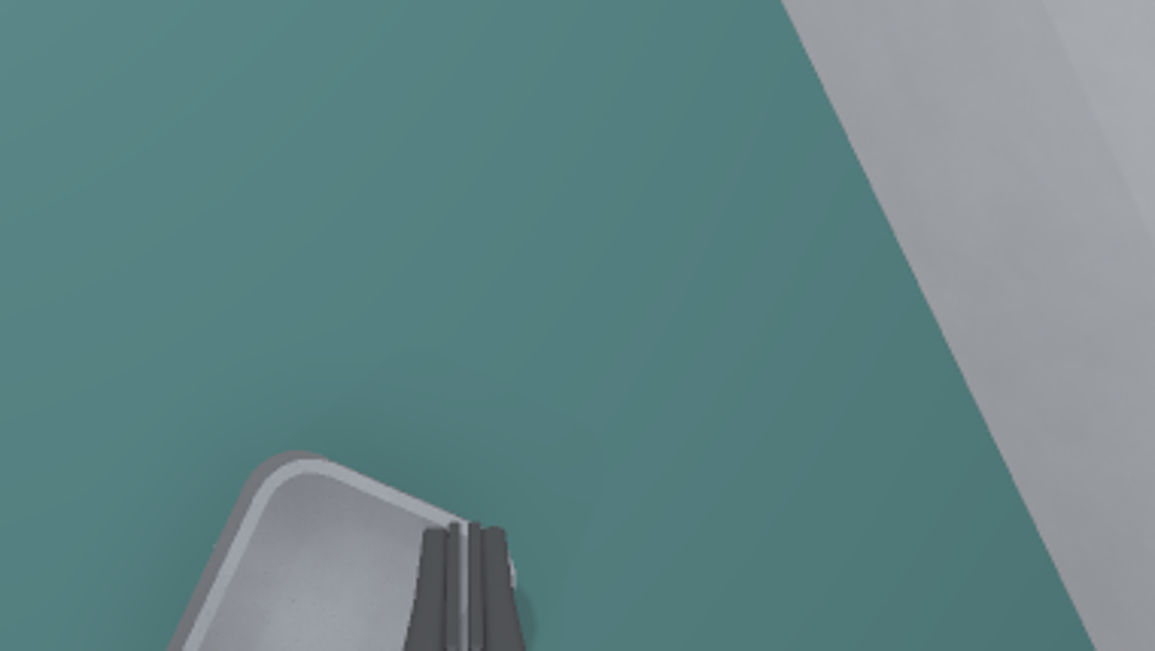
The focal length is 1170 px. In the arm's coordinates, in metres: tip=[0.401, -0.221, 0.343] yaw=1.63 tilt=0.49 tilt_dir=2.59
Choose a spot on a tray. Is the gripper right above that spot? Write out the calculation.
Tray: pixel (296, 640)
Spot straight below the gripper: (229, 412)
Error right in the image ≈ 0.023 m
Error up in the image ≈ -0.080 m
Image right, in the arm's axes = (cos(yaw), sin(yaw)) = (cos(1.63), sin(1.63)) = (-0.059, 0.998)
Image up, in the arm's axes = (-sin(yaw), cos(yaw)) = (-0.998, -0.059)
Move = error right * image right + error up * image up = 0.023 * (-0.059, 0.998) + (-0.080) * (-0.998, -0.059) = (0.078, 0.028) m
Goal = tip + move = (0.401, -0.221) + (0.078, 0.028) = (0.479, -0.193) m
Length of the move = sqrt(0.078^2 + 0.028^2) = 0.083 m
Lined up (within 0.02 m)? 0.083 >= 0.02, so no
